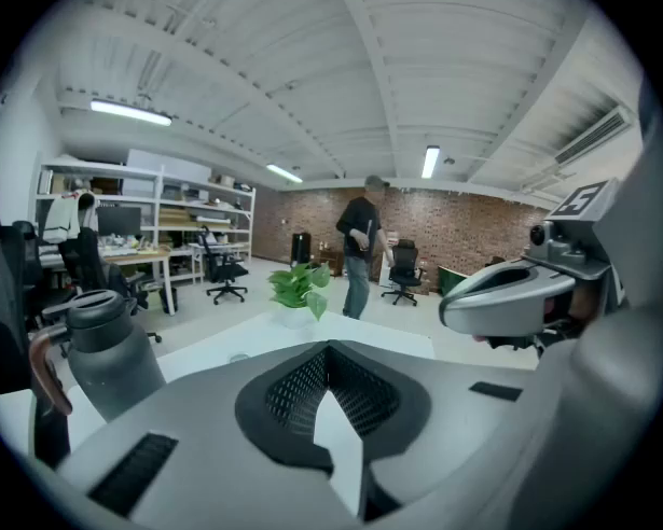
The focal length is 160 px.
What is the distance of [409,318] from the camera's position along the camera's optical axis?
2.314 metres

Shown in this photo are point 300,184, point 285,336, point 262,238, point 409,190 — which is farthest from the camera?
point 262,238

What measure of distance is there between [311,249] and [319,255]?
35.8 centimetres

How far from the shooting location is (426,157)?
2.113m

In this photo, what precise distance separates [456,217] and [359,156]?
268.7cm

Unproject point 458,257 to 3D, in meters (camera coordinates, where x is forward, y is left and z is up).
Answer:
(3.338, -3.029, 0.142)

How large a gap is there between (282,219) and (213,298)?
3723mm

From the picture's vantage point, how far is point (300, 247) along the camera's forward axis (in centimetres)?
459.2

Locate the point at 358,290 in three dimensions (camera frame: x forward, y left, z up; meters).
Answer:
(1.622, -0.271, -0.256)

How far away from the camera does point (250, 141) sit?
261.5cm

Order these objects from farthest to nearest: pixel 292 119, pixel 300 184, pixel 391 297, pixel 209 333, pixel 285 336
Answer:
pixel 300 184, pixel 391 297, pixel 292 119, pixel 209 333, pixel 285 336

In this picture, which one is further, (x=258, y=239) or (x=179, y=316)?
(x=258, y=239)

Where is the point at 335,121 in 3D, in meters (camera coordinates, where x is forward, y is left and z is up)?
(2.044, -0.079, 2.260)

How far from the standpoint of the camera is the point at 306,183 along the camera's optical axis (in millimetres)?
4552

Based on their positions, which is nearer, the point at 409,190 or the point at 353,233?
the point at 353,233

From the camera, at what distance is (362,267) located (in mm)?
1592

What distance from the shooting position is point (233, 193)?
116.84 inches

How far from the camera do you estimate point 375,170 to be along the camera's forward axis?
379.1 centimetres

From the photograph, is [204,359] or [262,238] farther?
[262,238]

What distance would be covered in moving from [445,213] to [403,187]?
1.217m

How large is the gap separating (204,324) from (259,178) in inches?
154.22

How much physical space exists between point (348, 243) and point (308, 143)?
2.341 metres

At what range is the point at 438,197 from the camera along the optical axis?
3389 mm
